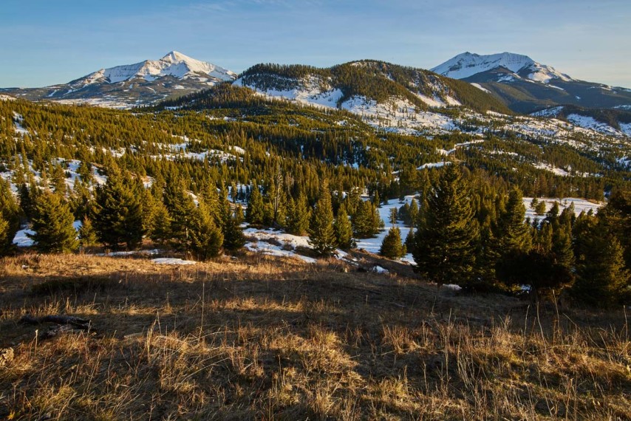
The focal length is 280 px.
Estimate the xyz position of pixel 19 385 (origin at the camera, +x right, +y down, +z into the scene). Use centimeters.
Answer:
(-347, 206, 329)

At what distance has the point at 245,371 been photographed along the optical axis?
153 inches

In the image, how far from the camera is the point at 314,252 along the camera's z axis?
1592 inches

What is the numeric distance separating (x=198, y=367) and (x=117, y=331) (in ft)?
7.50

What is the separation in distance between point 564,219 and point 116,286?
3229 inches

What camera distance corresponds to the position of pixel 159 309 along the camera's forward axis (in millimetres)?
6410

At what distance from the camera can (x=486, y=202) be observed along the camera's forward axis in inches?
2793

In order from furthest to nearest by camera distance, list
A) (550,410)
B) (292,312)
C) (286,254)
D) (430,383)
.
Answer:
(286,254) → (292,312) → (430,383) → (550,410)

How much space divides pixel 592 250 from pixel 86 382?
33315mm

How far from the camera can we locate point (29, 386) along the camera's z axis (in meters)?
3.26

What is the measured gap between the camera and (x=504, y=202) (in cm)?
6397

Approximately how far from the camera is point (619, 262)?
2191 centimetres

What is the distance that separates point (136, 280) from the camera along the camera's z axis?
32.3 ft

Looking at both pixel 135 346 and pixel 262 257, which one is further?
pixel 262 257

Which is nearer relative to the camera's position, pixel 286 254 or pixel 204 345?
pixel 204 345

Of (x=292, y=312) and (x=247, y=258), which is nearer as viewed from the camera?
(x=292, y=312)

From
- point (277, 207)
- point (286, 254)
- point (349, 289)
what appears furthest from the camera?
point (277, 207)

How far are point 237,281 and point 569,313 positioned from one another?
11612 mm

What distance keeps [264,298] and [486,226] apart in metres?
43.5

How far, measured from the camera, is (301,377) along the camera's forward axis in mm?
3865

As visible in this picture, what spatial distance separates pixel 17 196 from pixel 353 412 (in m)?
95.0

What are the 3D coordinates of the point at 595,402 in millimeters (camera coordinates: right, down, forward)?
(3385, 2329, 3398)

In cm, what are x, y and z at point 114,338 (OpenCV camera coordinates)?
(-333, 212, 465)
